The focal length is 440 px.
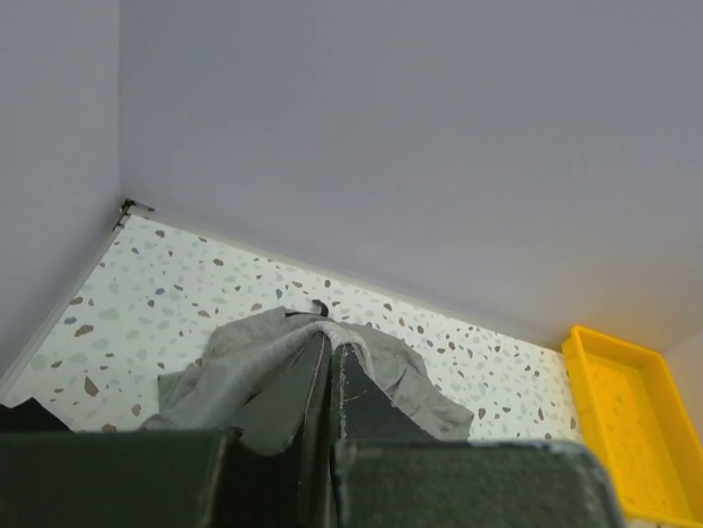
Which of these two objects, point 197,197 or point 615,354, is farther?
point 615,354

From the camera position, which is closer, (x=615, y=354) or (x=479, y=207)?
(x=479, y=207)

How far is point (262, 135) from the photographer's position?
707mm

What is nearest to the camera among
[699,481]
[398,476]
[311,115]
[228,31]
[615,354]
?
[398,476]

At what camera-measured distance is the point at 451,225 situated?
0.796m

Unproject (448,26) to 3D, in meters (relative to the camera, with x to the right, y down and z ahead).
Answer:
(0.124, -0.302, 0.562)

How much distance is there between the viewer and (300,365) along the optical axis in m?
0.110

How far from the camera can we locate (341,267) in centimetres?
89.5

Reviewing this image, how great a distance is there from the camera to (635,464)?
0.835 m

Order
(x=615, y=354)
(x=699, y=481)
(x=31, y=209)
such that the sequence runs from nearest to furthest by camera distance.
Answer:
1. (x=31, y=209)
2. (x=699, y=481)
3. (x=615, y=354)

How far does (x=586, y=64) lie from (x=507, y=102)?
10.5cm

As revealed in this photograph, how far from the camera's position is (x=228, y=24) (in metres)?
0.592

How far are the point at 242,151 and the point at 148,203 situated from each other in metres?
0.238

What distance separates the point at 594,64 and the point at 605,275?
42.7cm

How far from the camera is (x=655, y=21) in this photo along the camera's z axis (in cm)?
52.9

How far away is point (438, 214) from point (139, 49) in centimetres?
52.4

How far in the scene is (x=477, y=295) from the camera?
3.009 feet

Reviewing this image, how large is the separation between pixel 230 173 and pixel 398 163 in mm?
289

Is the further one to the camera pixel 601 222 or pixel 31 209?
pixel 601 222

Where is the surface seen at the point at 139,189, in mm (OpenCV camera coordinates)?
(-388, -136, 815)

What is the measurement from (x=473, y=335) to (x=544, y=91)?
492mm

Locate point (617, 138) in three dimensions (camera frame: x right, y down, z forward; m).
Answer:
(0.390, -0.184, 0.640)

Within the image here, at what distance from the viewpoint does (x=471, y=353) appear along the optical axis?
2.875 ft
